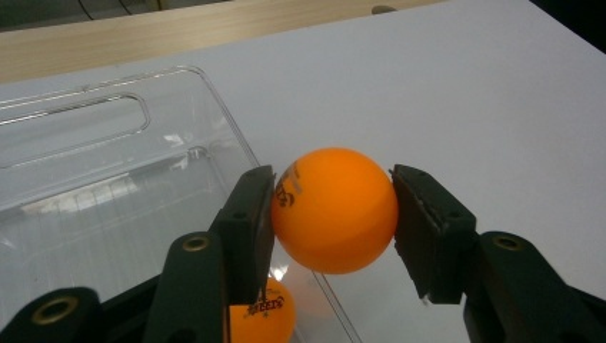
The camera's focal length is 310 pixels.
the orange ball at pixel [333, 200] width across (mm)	32
